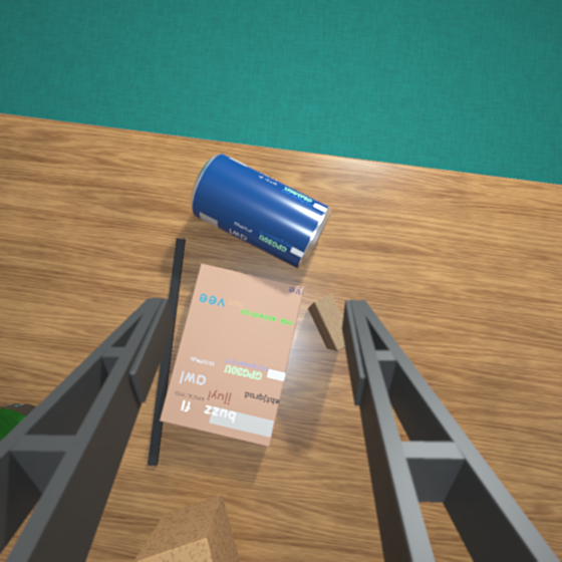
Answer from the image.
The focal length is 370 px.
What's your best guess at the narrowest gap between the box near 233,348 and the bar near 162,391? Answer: 4 mm
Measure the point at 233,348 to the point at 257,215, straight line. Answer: 124 mm
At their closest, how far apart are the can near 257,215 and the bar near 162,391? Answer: 29 mm
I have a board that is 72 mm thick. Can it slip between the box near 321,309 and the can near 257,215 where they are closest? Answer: No
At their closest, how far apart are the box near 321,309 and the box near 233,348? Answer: 9 mm
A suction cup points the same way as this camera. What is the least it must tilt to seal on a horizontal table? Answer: 9°
